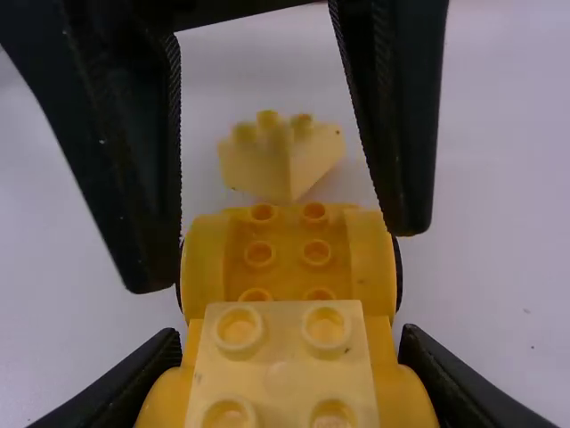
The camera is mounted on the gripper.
Please tell me the depth of the point at (326, 327) as seen from the camera. Reply in plain English.
Around 6.8 centimetres.
Between the pale yellow brick located at (282, 358) and the point at (315, 378), how far is it? Reply in plain English.
I'd say 0.7 centimetres.
Seen from the camera, which is farther off, the point at (149, 281) or the point at (494, 98)? Reply in plain English.
The point at (494, 98), it's more distant.
distance from the point at (494, 98) to the point at (550, 354)? Reply in plain English.
It comes to 14.8 centimetres.
depth from camera for the point at (550, 354)
Reply in plain English.
9.8 centimetres, roughly.
